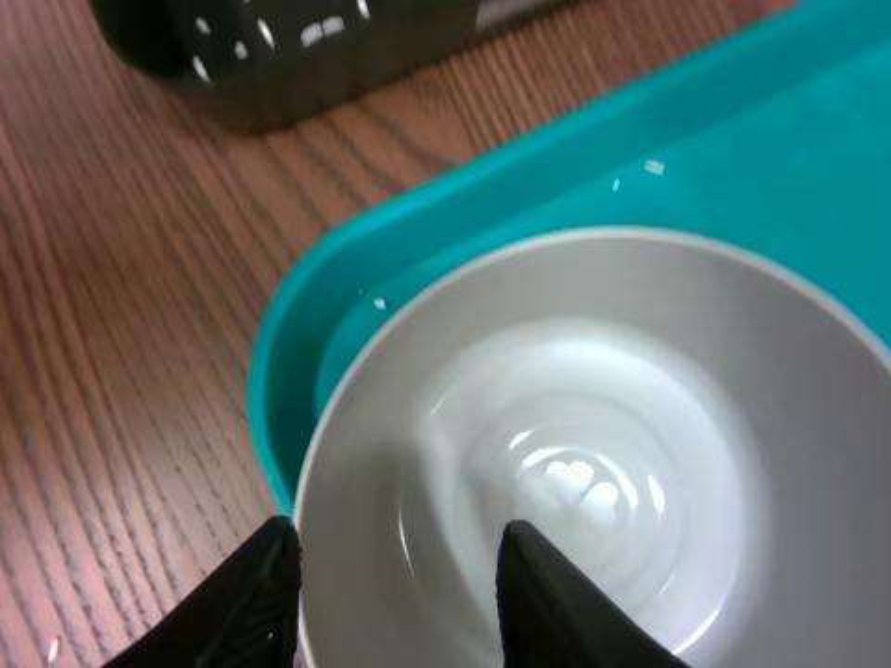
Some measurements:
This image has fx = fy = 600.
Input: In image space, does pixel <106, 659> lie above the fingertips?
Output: No.
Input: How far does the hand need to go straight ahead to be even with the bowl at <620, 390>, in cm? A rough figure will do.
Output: Approximately 6 cm.
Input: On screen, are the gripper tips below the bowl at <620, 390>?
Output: Yes.
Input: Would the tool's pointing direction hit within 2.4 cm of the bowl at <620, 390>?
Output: No.
